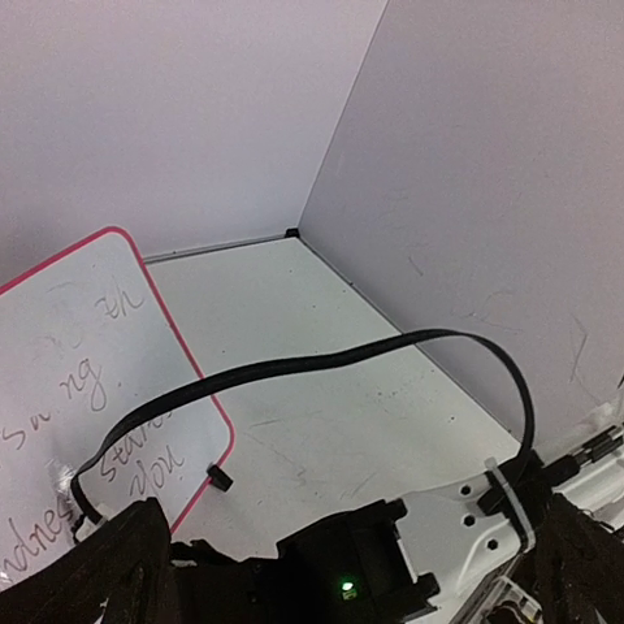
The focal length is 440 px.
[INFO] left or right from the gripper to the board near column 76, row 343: left
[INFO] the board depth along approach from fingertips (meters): 0.22
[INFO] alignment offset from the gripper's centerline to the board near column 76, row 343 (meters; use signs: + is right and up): -0.24, -0.08
